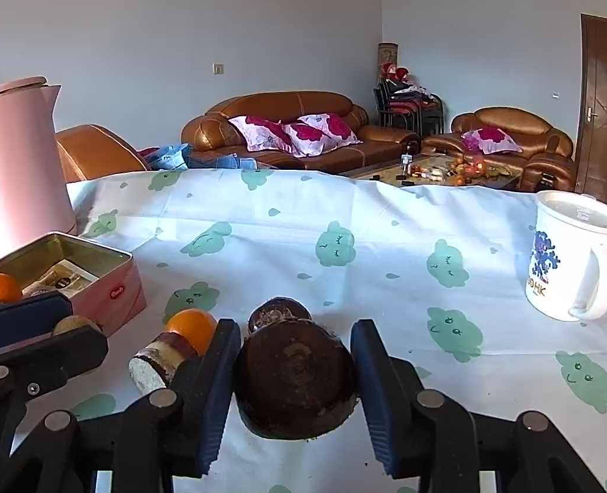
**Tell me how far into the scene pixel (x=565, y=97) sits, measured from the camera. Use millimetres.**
2874 mm

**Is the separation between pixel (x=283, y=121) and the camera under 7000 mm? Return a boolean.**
True

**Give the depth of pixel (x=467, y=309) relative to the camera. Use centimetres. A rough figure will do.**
29 cm

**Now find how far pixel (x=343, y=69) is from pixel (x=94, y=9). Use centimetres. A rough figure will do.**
277 cm

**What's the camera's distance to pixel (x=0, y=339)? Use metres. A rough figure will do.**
0.11 m

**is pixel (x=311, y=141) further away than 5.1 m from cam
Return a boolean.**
False

